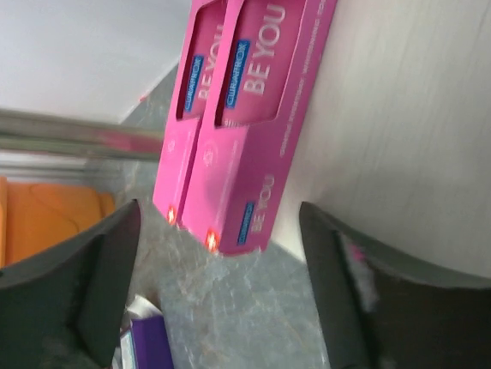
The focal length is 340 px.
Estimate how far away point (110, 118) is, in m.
0.567
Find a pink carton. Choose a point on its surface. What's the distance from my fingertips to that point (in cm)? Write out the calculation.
Where the fingertips would meet: at (220, 210), depth: about 14.9 cm
Pink carton: at (282, 0), depth: about 14.1 cm
Ahead = object depth - fingertip depth = 14.1 - 14.9 = -0.8 cm
Right of the fingertips: about 2.6 cm
Down from the fingertips: about -9.0 cm
Total distance = sqrt(ahead^2 + right^2 + down^2) = sqrt((-0.8)^2 + 2.6^2 + (-9.0)^2) = 9.4 cm
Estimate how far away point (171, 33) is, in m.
0.368
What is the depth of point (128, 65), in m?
0.421
